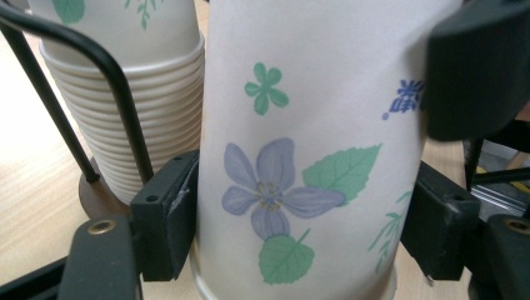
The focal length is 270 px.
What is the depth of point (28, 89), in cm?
26.5
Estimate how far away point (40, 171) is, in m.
0.200
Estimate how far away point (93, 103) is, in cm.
11.9
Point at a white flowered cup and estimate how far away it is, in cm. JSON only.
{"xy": [311, 144], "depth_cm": 4.7}
